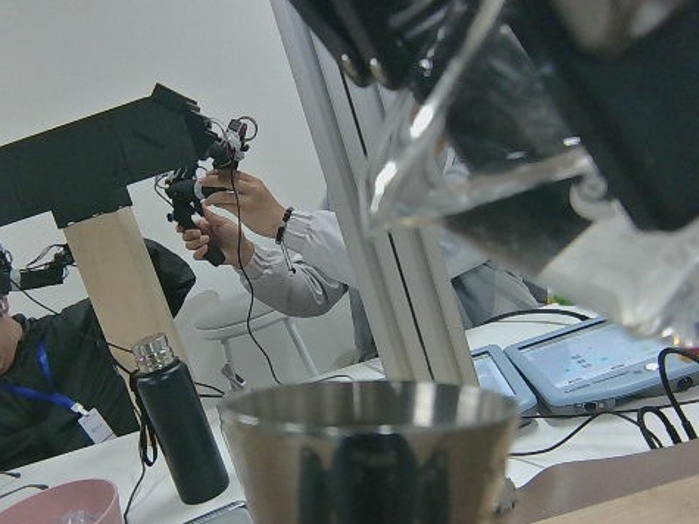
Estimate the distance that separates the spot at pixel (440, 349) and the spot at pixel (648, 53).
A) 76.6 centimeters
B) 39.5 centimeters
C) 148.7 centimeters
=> B) 39.5 centimeters
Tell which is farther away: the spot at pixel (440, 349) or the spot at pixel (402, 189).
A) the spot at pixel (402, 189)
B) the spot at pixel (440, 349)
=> B) the spot at pixel (440, 349)
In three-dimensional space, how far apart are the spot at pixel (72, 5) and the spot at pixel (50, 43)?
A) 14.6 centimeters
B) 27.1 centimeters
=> A) 14.6 centimeters
